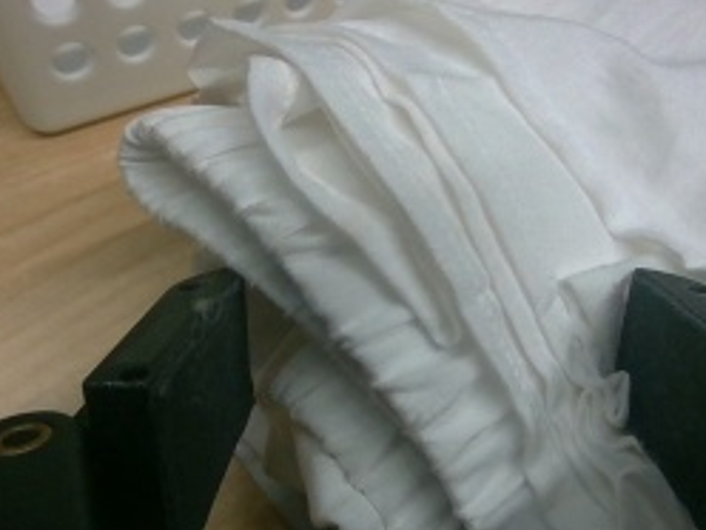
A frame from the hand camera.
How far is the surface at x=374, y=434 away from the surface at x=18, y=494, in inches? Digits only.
1.9

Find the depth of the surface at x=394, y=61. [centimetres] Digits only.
9.9

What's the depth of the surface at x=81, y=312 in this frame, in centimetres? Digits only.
13.6

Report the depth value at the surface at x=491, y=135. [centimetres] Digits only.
9.6

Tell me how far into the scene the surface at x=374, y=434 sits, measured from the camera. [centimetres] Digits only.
8.9

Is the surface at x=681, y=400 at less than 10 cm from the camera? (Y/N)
Y

